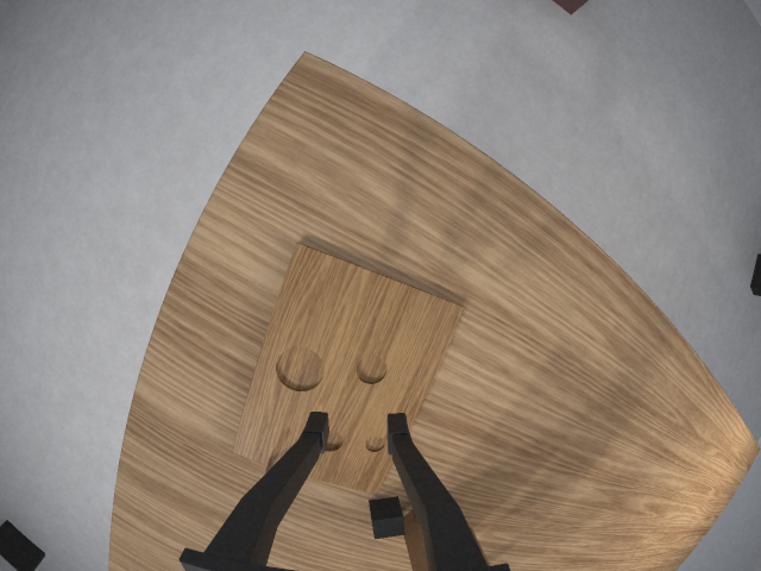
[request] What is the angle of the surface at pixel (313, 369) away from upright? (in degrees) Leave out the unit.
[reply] 90
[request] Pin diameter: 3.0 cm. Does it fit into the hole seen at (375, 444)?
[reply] No.
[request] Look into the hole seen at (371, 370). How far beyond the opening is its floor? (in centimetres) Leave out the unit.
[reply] 0.5
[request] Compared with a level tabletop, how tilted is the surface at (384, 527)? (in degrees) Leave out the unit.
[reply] 0
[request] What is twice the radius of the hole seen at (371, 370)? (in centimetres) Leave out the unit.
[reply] 2.4
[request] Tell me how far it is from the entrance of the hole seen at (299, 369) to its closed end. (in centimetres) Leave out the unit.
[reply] 0.4
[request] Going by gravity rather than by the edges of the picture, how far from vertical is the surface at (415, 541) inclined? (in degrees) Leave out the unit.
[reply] 0
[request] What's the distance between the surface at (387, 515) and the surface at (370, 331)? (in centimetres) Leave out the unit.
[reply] 17.8
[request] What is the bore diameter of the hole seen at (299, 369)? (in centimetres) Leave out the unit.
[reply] 3.8
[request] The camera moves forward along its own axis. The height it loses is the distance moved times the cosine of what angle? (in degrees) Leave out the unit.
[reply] 10
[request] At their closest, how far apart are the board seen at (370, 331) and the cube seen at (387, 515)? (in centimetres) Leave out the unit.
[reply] 1.5
